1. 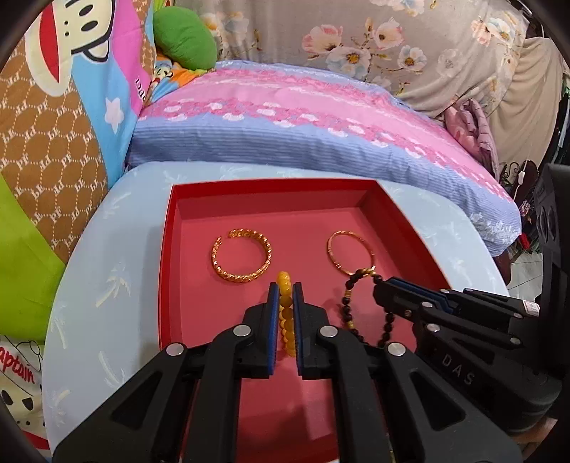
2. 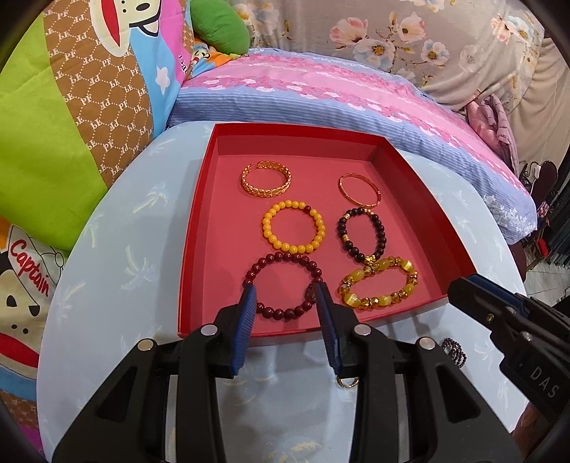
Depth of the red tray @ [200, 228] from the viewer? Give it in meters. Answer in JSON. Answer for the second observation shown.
{"result_m": 0.171}
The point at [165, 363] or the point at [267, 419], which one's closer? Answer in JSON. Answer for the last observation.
{"result": "point at [165, 363]"}
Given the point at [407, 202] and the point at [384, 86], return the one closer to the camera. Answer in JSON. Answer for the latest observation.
{"result": "point at [407, 202]"}
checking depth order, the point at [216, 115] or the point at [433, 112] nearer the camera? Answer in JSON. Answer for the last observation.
{"result": "point at [216, 115]"}
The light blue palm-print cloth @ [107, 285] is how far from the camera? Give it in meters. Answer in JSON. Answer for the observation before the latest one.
{"result_m": 0.157}
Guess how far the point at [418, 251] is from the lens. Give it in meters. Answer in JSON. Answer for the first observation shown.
{"result_m": 0.202}
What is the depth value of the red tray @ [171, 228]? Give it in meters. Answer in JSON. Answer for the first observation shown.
{"result_m": 0.173}
